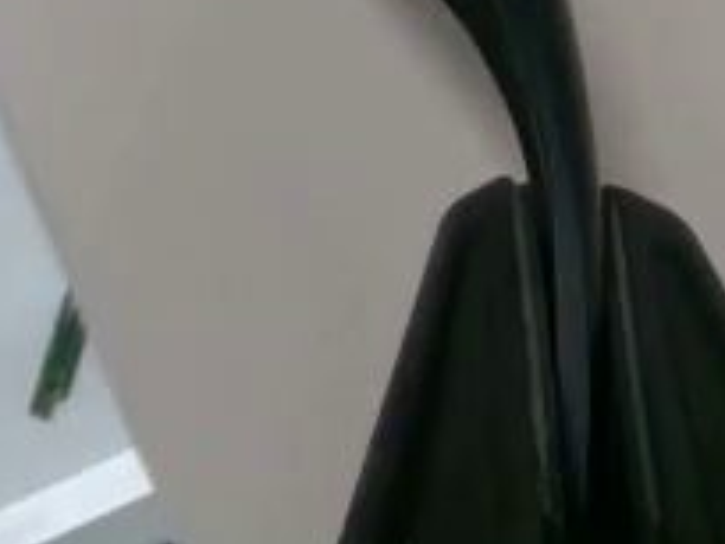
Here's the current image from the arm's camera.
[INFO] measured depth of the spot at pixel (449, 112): 17.3 cm
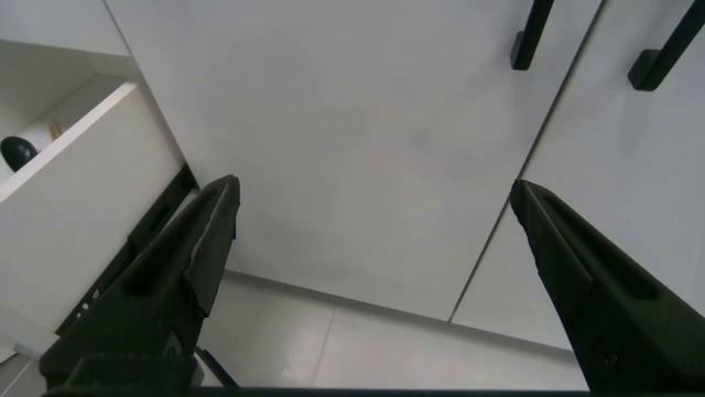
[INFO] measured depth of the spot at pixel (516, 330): 58.7 cm
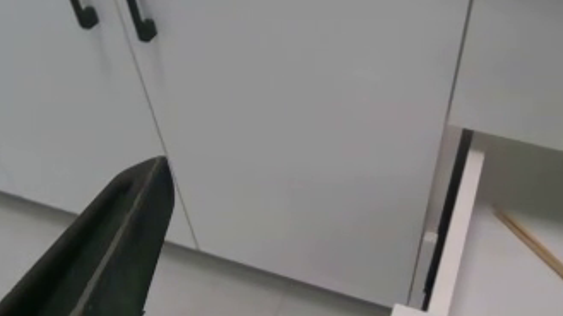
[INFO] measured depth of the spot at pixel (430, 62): 57.4 cm
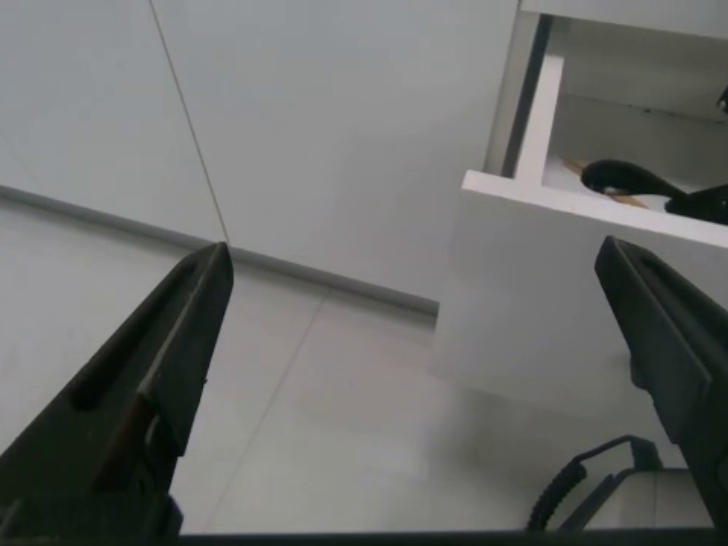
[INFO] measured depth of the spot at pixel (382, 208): 66.9 cm
